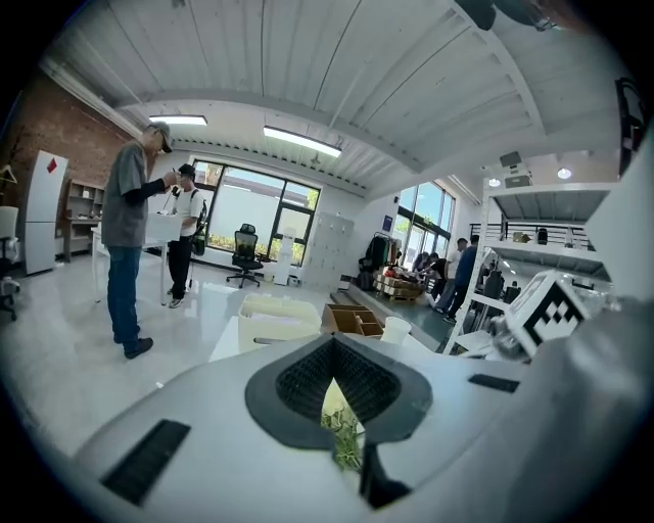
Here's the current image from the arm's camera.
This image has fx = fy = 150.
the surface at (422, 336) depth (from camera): 1.71 meters
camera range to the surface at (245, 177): 3.27 meters
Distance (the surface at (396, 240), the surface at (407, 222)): 1.14 meters
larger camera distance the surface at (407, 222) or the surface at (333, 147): the surface at (407, 222)
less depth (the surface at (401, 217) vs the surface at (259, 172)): the surface at (259, 172)
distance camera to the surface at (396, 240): 4.02 meters
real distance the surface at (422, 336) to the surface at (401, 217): 3.82 meters
